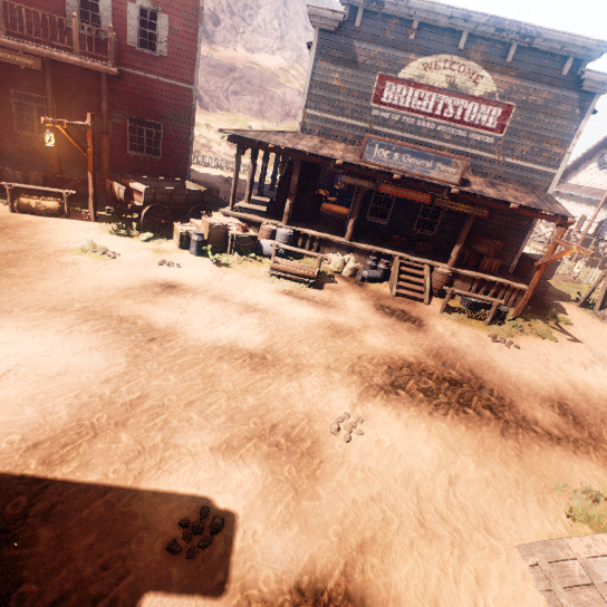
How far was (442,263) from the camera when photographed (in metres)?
13.7

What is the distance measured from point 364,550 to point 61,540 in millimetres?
3281

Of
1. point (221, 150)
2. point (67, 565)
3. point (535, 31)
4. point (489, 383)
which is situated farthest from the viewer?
point (221, 150)

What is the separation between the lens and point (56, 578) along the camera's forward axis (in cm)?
332

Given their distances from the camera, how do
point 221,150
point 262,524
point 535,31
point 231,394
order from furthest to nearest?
1. point 221,150
2. point 535,31
3. point 231,394
4. point 262,524

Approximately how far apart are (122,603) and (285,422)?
3007 millimetres

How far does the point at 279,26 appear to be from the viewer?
6530 cm

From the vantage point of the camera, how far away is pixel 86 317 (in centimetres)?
724

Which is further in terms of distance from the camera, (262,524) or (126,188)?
(126,188)

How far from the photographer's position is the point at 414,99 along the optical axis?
1315 cm

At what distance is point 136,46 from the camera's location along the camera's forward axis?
47.5 ft

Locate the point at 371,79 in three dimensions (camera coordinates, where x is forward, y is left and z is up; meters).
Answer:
(13.10, -2.45, 8.11)

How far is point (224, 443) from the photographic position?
514cm

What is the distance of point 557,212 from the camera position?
1189cm

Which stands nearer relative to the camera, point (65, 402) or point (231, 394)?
point (65, 402)

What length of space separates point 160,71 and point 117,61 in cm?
158

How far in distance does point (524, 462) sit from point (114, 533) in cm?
637

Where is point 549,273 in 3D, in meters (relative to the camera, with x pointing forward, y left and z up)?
(16.04, -11.05, 1.31)

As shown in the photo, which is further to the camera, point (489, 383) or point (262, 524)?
point (489, 383)

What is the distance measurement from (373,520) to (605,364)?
1057 cm

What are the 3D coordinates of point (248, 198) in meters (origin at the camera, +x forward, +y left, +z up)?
(15.84, 2.44, 4.63)

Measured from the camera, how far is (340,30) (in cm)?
1267

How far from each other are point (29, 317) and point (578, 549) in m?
9.48
